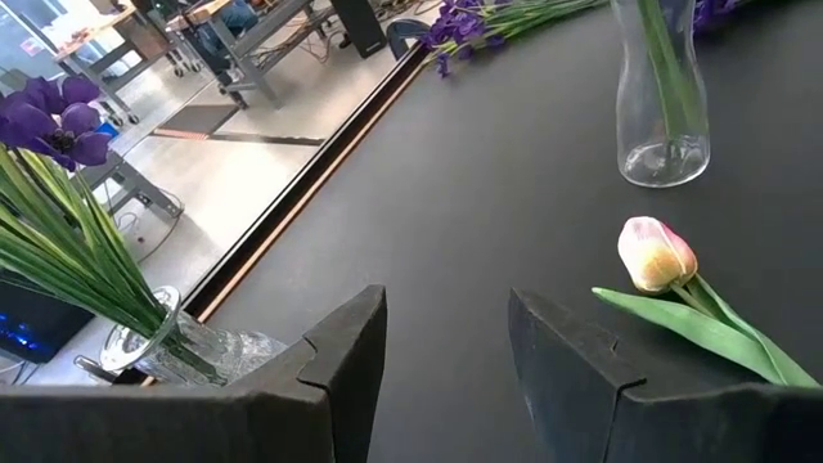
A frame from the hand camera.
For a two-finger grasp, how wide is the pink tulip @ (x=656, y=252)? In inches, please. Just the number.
1.3
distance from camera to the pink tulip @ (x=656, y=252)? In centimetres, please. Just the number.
22.9
